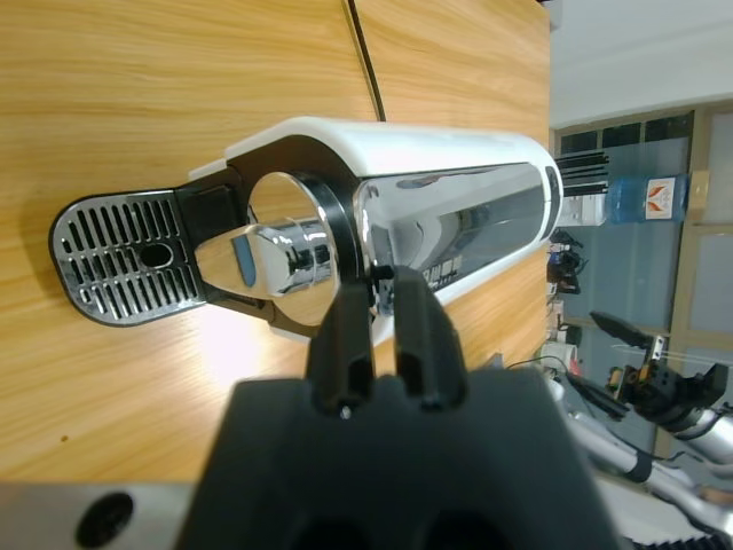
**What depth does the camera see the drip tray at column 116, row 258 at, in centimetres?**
21.5 cm

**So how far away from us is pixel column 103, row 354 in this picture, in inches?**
9.4 in

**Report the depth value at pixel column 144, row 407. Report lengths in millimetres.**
261 mm

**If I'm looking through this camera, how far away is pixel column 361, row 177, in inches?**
5.0 in

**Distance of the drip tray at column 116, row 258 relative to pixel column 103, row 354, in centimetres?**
7.4 cm

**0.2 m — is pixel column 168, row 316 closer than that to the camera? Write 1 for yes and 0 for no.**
0

